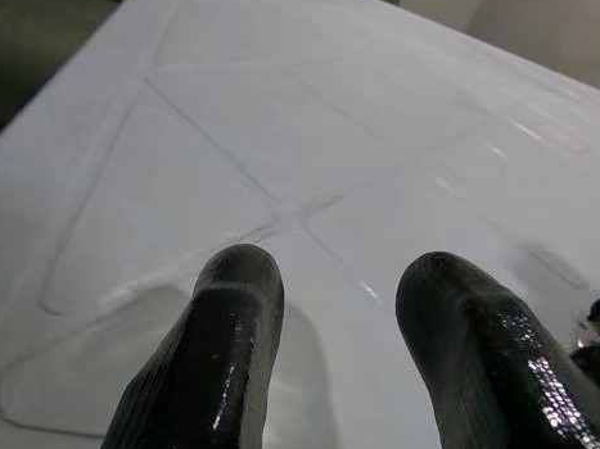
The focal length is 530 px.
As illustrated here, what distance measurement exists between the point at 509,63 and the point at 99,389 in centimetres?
75.7

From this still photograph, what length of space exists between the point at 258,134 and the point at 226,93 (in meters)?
0.042

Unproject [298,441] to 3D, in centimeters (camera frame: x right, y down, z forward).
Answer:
(0.0, 5.0, 11.8)

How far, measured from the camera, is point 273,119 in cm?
26.7

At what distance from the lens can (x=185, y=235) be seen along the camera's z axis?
16.5 centimetres

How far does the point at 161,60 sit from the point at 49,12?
35.07 inches

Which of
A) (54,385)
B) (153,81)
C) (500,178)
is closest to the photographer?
(54,385)

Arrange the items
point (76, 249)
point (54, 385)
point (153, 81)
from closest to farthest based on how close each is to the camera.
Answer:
point (54, 385), point (76, 249), point (153, 81)

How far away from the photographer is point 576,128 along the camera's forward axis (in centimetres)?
53.9

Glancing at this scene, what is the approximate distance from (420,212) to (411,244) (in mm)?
33

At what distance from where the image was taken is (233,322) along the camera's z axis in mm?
71

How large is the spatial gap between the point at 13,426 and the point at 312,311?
84 millimetres

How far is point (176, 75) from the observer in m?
0.268

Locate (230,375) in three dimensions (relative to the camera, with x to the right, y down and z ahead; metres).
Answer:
(-0.008, 0.019, 0.064)

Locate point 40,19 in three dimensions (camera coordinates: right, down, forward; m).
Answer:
(-0.473, -0.374, 0.955)

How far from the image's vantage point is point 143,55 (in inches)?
10.79

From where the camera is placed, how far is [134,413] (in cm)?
6.2

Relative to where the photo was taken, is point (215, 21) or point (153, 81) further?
point (215, 21)

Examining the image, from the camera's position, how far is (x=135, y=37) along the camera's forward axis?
29.1cm

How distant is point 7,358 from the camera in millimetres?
108

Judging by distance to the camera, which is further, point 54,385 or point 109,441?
point 54,385

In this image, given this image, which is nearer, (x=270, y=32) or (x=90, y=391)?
(x=90, y=391)
